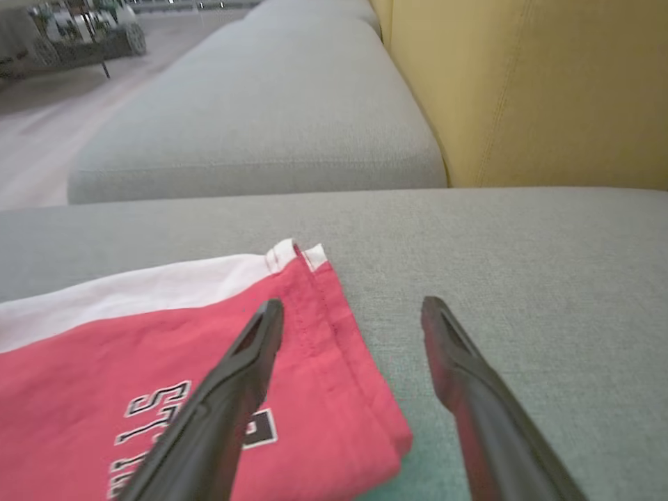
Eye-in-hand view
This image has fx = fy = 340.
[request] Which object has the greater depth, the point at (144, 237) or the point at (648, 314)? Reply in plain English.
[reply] The point at (144, 237) is the more distant one.
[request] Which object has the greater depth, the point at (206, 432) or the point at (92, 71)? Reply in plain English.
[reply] The point at (92, 71) is the more distant one.
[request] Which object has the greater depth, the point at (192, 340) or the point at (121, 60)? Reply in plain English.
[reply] The point at (121, 60) is the more distant one.
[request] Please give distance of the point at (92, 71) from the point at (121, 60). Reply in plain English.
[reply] They're about 23.3 cm apart.
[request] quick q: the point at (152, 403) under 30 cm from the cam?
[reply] yes
